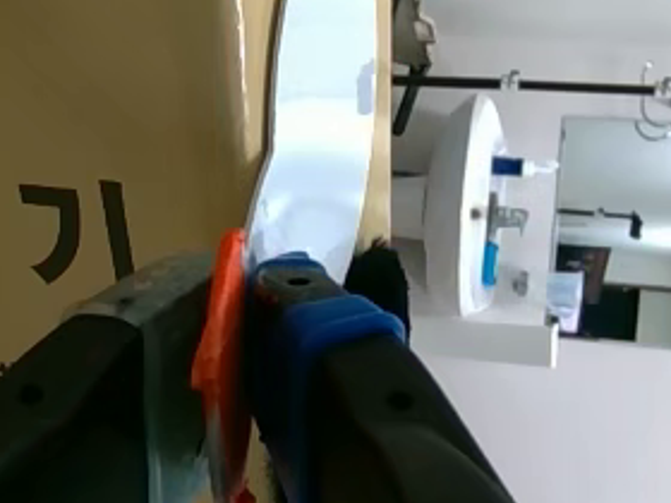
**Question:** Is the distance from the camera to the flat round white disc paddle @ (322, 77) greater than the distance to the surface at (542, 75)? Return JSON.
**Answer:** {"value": false}

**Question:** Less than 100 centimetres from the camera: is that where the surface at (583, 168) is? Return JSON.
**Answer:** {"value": false}

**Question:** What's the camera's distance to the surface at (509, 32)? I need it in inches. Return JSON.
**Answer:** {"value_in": 96.5}

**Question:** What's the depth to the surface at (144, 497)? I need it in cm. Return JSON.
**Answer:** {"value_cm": 10.1}

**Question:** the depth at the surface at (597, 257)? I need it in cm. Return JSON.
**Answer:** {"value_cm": 267.9}

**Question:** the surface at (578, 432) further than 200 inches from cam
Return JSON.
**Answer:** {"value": false}

